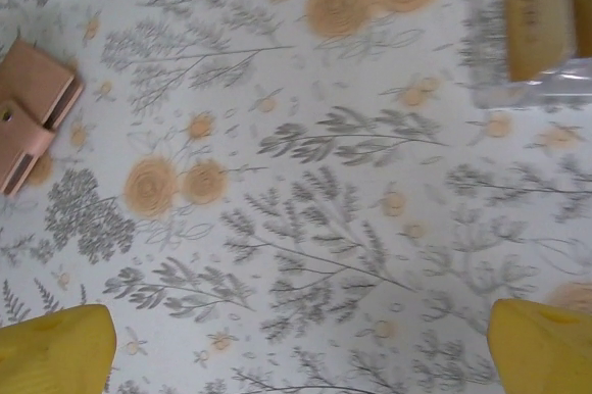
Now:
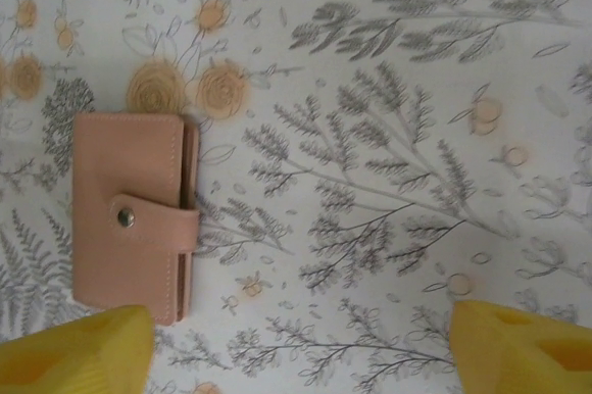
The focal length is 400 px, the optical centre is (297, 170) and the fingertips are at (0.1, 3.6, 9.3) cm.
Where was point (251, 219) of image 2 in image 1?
[223, 283]
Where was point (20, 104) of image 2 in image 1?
[29, 188]
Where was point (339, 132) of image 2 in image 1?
[293, 214]
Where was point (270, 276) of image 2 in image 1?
[237, 330]
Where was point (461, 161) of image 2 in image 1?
[379, 235]
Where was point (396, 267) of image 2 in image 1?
[336, 318]
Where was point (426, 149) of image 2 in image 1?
[354, 227]
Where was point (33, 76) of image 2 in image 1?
[44, 165]
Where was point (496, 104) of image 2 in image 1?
[401, 195]
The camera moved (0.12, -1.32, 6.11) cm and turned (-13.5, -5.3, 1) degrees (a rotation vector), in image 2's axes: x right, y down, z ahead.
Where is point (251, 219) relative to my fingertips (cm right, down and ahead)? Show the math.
In image 1: (223, 283)
Lens distortion: small
Without the rotation = (223, 283) rotated by (13.5, 5.3, -1) degrees = (264, 186)
Parallax in y = 186 - 219 = -33 px
Pixels from centre = 186 - 170 = 16 px
Depth = (focal length * move down - pixels from centre * move ahead) / parallax = (400 * (-1.32) - 16 * 6.11) / (-33) = (-528 - 97.76) / (-33) = -625.76 / (-33) = 19.0 cm
Right of the camera = (x - centre x) * depth / focal length = (251 - 297) * 19.0 / 400 = -2.2 cm
Down from the camera = (y - centre y) * depth / focal length = (219 - 170) * 19.0 / 400 = 2.3 cm
Offset = (right, down, depth) - fingertips = (-2.2, 2.3, 19.0) - (0.1, 3.6, 9.3) = (-2.3, -1.3, 9.7) cm
Would the fingertips close on that exact spot? no
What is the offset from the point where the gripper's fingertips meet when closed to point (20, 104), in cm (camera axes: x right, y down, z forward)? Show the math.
In image 1: (29, 188)
Lens distortion: small
Without the rotation = (29, 188) rotated by (13.5, 5.3, -1) degrees = (76, 99)
Parallax in x = 76 - 20 = 56 px
Pixels from centre = 76 - 297 = -221 px
Depth = (focal length * move right - pixels from centre * move ahead) / parallax = (400 * 0.12 - (-221) * 6.11) / 56 = (48 - (-1350.31)) / 56 = 1398.31 / 56 = 25.0 cm
Right of the camera: about -17.5 cm
Down from the camera: about -4.2 cm
Offset = (right, down, depth) - fingertips = (-17.5, -4.2, 25.0) - (0.1, 3.6, 9.3) = (-17.6, -7.8, 15.7) cm
Would the fingertips close on that exact spot? no
